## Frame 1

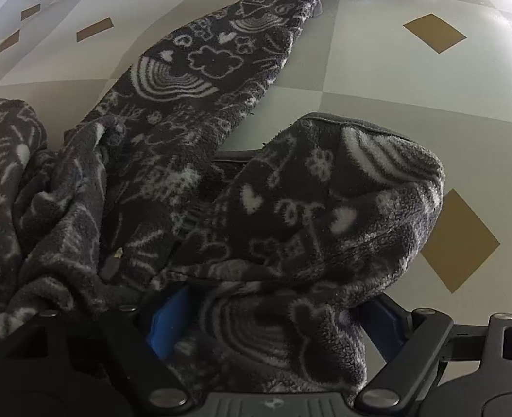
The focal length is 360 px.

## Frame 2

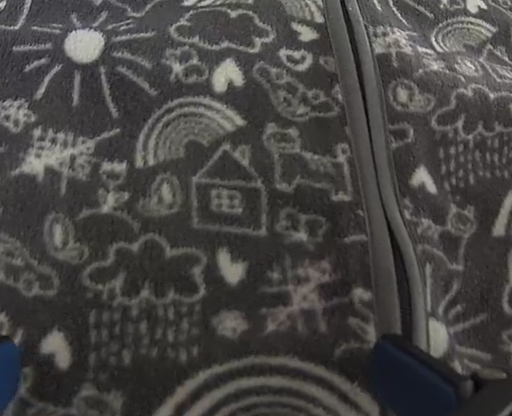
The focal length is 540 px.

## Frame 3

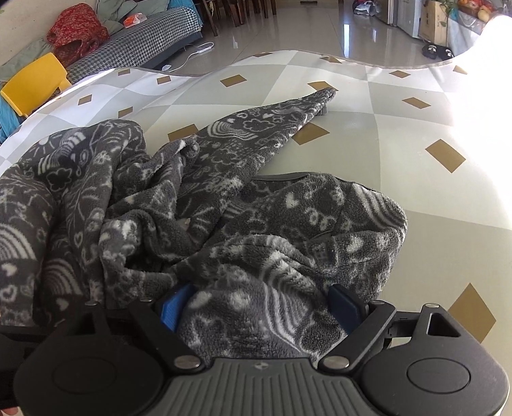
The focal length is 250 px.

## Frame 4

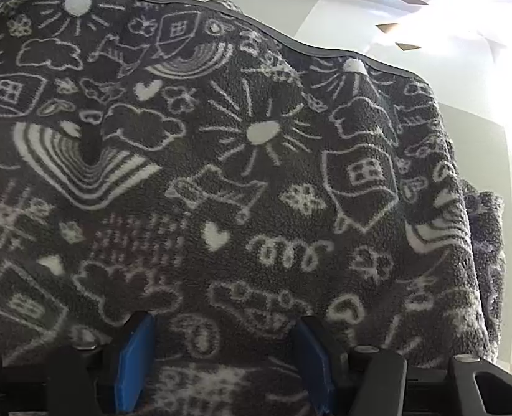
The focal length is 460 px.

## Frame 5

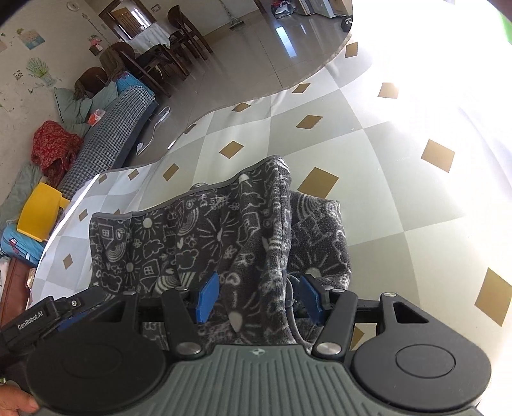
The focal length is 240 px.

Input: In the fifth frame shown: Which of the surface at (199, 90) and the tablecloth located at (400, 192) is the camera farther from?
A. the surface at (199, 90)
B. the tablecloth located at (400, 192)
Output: A. the surface at (199, 90)
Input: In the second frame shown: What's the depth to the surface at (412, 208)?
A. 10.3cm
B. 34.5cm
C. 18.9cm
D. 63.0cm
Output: C. 18.9cm
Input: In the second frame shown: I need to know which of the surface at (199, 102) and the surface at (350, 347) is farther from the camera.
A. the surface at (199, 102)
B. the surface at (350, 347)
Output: A. the surface at (199, 102)
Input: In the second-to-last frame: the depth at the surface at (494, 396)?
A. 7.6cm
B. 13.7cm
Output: A. 7.6cm
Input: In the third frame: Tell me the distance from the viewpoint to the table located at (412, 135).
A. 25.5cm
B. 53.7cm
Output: A. 25.5cm
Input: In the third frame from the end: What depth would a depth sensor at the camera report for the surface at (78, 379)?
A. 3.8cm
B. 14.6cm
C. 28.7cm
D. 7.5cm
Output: A. 3.8cm
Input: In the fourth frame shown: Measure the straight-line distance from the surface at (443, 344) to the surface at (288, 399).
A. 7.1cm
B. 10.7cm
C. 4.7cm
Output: C. 4.7cm
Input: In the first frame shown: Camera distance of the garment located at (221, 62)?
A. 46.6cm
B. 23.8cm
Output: B. 23.8cm
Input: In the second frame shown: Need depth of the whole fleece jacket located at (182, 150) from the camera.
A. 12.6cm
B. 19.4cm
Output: B. 19.4cm
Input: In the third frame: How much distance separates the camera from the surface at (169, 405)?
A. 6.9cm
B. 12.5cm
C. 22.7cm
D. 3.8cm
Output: D. 3.8cm
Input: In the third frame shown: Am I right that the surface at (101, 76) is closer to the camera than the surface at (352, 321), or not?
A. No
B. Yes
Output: A. No
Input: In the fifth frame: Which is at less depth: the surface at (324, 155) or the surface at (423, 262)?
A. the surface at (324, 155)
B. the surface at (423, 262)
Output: B. the surface at (423, 262)
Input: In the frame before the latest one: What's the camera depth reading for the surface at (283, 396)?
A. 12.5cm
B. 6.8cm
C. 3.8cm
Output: A. 12.5cm
